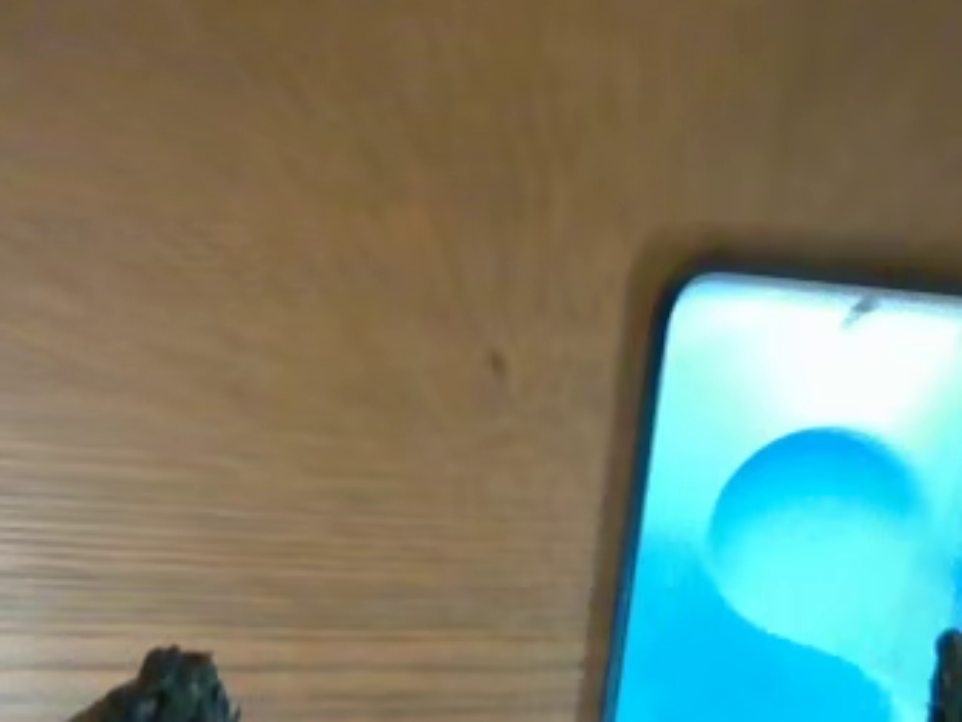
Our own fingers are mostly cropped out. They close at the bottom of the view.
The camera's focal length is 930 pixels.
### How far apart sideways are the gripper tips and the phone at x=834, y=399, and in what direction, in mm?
right: 49 mm

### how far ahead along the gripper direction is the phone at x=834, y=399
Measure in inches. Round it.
4 in

